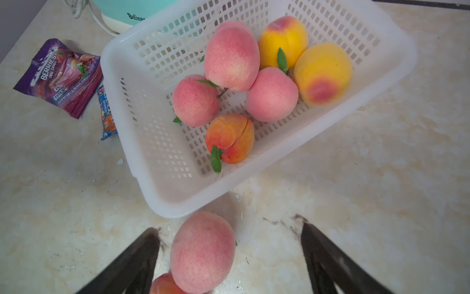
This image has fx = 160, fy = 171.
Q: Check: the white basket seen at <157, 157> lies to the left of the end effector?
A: Yes.
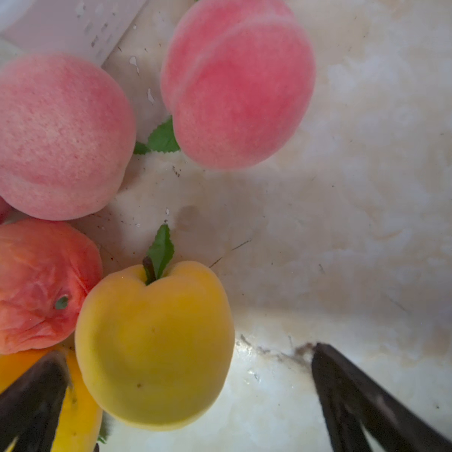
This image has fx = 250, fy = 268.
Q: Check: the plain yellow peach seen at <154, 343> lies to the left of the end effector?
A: Yes.
